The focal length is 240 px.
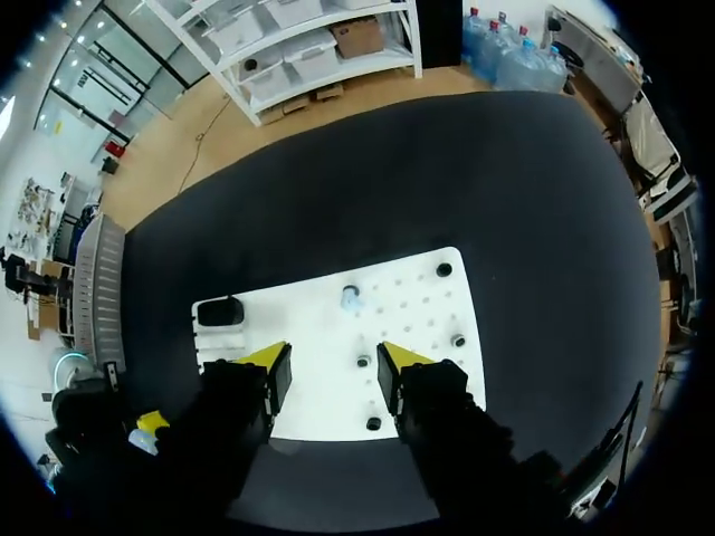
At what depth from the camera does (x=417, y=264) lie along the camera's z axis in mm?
195

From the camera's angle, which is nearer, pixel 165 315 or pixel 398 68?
pixel 165 315

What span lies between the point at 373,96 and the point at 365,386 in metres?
1.519

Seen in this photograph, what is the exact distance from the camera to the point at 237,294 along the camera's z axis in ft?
0.759

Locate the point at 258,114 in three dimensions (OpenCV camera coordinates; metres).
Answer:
(-0.585, -1.013, 1.332)

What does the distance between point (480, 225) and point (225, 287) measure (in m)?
0.275

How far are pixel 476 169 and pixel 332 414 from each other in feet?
0.911

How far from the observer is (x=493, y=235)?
7.33 inches

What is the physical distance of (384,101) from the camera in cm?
116.5

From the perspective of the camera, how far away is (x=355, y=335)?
0.194m

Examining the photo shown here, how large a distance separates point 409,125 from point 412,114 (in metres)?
0.021

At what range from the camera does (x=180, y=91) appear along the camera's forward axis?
200.0 centimetres

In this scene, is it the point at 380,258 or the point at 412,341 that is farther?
the point at 380,258

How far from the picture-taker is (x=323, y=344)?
0.651 feet

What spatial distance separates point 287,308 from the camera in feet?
0.701

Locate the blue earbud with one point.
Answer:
(351, 298)

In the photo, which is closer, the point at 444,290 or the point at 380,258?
the point at 444,290

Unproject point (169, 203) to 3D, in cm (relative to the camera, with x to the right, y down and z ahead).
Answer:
(-29.9, -9.8, 31.7)
